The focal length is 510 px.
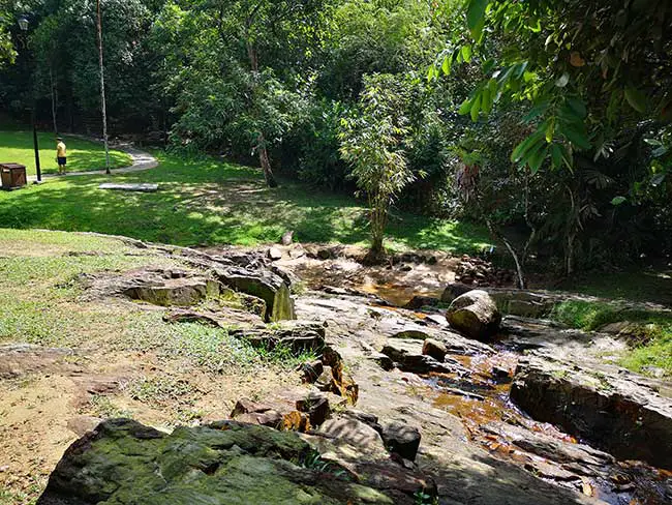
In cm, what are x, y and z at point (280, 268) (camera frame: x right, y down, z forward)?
(-147, 43, 1366)

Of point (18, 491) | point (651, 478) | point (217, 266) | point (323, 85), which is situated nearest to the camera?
point (18, 491)

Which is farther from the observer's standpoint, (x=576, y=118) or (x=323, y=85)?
(x=323, y=85)

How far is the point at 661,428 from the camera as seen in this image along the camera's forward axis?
18.2ft

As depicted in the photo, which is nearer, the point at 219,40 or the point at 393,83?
the point at 393,83

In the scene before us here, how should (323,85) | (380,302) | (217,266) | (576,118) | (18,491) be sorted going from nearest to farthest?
1. (576,118)
2. (18,491)
3. (217,266)
4. (380,302)
5. (323,85)

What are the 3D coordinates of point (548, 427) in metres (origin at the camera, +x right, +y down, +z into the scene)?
(2.63, 2.17, 6.36)

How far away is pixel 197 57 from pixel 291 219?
7.47 m

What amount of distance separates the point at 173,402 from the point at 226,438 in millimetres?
1563

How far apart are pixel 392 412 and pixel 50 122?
145ft

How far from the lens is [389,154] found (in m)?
15.0

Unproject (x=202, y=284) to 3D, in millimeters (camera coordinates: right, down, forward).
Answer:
(-1927, 454, 7383)

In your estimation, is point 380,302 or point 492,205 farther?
point 492,205

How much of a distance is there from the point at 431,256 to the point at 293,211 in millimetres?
5849

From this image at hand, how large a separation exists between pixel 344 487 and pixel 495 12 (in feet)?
8.11

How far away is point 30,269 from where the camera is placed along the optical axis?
7656 millimetres

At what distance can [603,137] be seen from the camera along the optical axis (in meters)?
2.63

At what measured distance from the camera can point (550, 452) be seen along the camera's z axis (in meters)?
5.50

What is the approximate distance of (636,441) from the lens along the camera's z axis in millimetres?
5727

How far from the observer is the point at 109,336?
5.16 metres

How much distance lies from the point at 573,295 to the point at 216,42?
53.4 ft

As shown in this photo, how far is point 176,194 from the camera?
67.6ft

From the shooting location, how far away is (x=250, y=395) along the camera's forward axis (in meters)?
4.21
